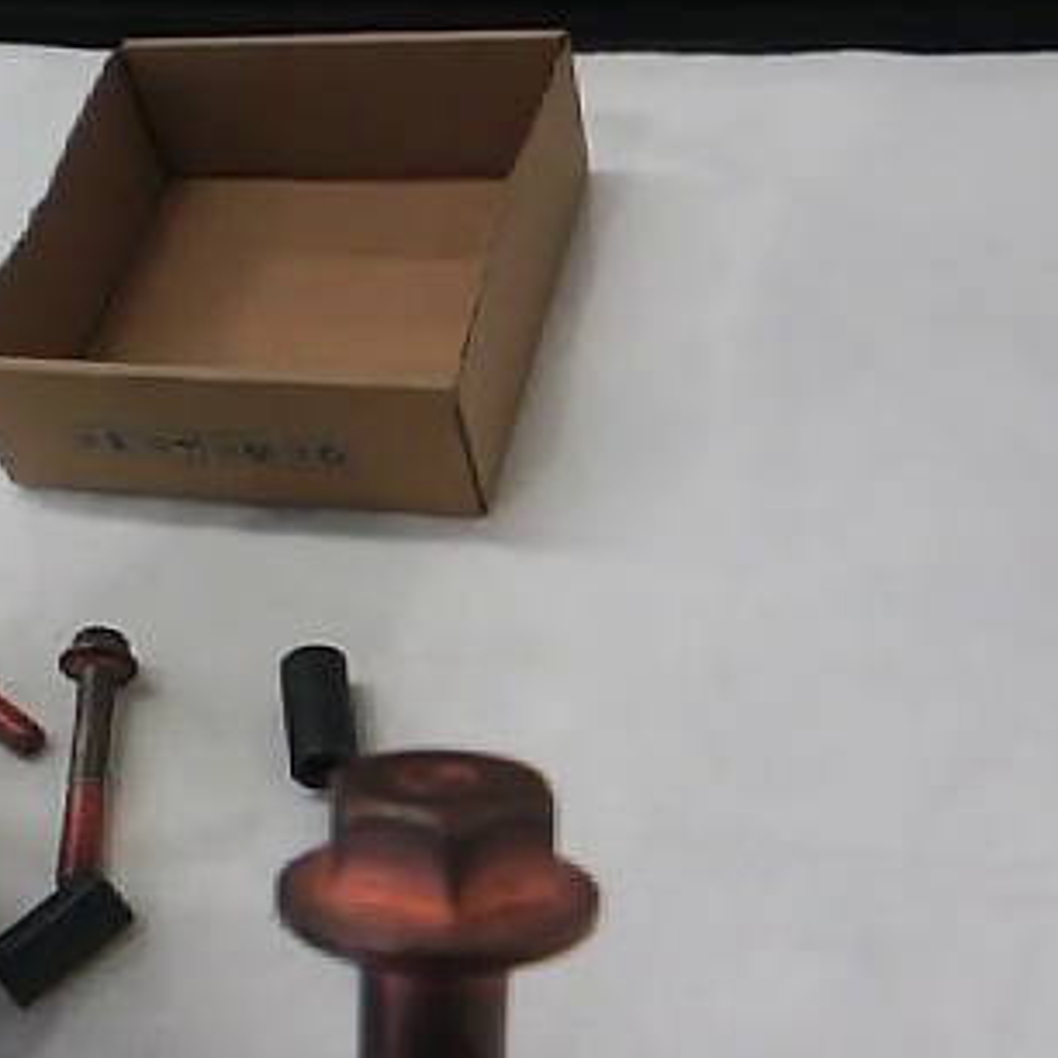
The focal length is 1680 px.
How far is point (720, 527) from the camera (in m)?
0.451
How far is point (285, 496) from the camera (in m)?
0.476
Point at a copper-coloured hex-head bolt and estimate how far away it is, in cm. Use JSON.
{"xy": [437, 911], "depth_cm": 9.4}
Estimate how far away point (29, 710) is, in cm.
46.0
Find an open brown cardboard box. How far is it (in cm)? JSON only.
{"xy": [219, 447], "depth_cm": 46.5}
